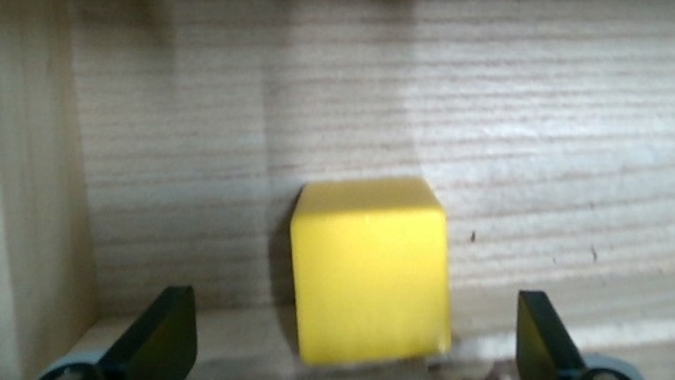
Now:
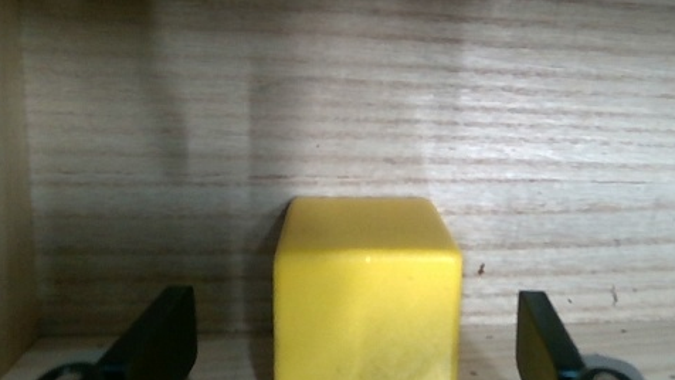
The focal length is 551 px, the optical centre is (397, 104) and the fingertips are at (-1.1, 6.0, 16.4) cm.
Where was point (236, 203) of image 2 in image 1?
[257, 191]
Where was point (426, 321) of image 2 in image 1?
[419, 270]
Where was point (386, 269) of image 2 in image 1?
[383, 227]
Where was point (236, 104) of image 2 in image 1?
[252, 107]
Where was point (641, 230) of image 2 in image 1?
[612, 193]
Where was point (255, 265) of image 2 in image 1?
[277, 245]
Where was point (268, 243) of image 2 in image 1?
[286, 223]
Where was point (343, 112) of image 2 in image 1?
[343, 107]
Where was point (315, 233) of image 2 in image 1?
[321, 203]
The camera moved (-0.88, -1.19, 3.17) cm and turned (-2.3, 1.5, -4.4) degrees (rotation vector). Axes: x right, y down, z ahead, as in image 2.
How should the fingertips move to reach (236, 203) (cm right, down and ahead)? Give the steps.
In image 1: (257, 191)
Lens distortion: small
With the camera's turn undone = (257, 191) rotated by (2.3, -1.5, 4.4) degrees = (237, 157)
Disparity in y = 157 - 203 = -46 px
Pixels from centre = 157 - 104 = 53 px
Depth = (focal length * move down - pixels from centre * move ahead) / disparity = (551 * (-1.19) - 53 * 3.17) / (-46) = (-655.69 - 168.01) / (-46) = -823.7 / (-46) = 17.9 cm
Right of the camera = (x - centre x) * depth / focal length = (236 - 397) * 17.9 / 551 = -5.2 cm
Down from the camera = (y - centre y) * depth / focal length = (203 - 104) * 17.9 / 551 = 3.2 cm
Offset = (right, down, depth) - fingertips = (-5.2, 3.2, 17.9) - (-1.1, 6.0, 16.4) = (-4.1, -2.8, 1.5) cm
Is that point where the fingertips would close? no
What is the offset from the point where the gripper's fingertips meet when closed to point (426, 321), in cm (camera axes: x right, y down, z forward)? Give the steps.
In image 1: (419, 270)
Lens distortion: small
With the camera's turn undone = (419, 270) rotated by (2.3, -1.5, 4.4) degrees = (393, 247)
Disparity in y = 247 - 321 = -74 px
Pixels from centre = 247 - 104 = 143 px
Depth = (focal length * move down - pixels from centre * move ahead) / disparity = (551 * (-1.19) - 143 * 3.17) / (-74) = (-655.69 - 453.31) / (-74) = -1109 / (-74) = 15.0 cm
Right of the camera = (x - centre x) * depth / focal length = (426 - 397) * 15.0 / 551 = 0.8 cm
Down from the camera = (y - centre y) * depth / focal length = (321 - 104) * 15.0 / 551 = 5.9 cm
Offset = (right, down, depth) - fingertips = (0.8, 5.9, 15.0) - (-1.1, 6.0, 16.4) = (1.9, -0.1, -1.4) cm
Is that point where the fingertips would close? yes
